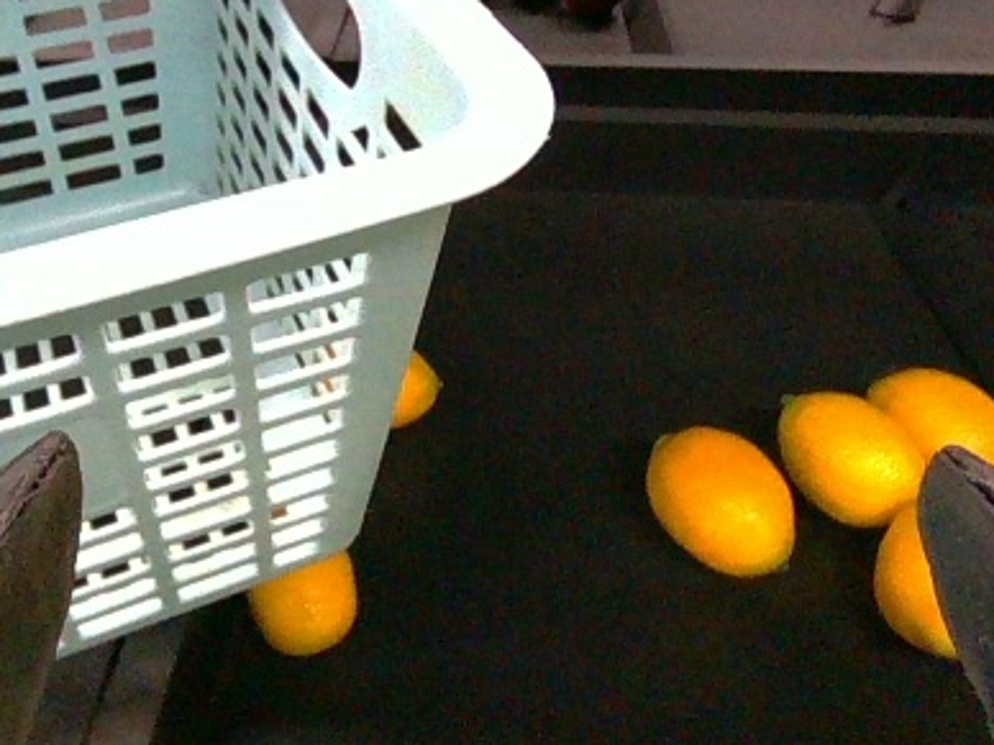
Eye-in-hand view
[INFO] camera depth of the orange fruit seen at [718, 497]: 533 mm
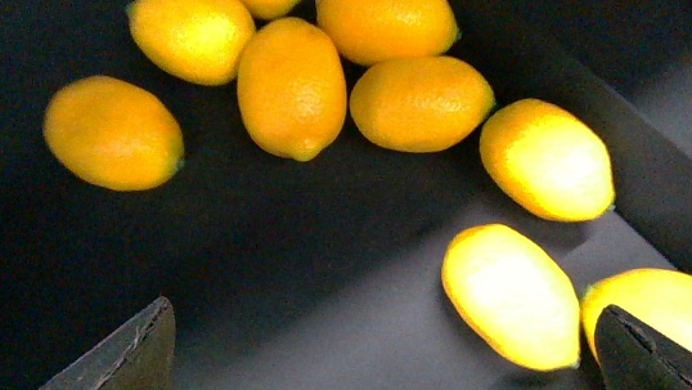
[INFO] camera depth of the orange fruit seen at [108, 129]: 293 mm
